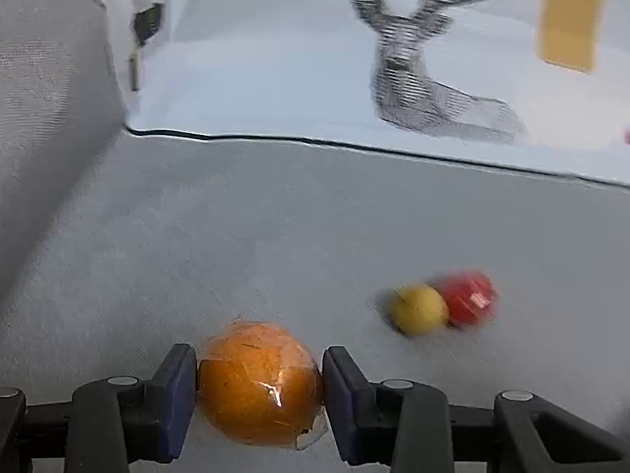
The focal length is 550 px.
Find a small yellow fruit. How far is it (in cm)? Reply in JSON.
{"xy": [416, 307], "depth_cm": 26.8}
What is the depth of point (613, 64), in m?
0.42
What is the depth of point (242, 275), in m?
0.29
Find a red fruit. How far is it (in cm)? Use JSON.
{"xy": [469, 294], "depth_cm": 27.2}
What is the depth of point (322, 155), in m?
0.36
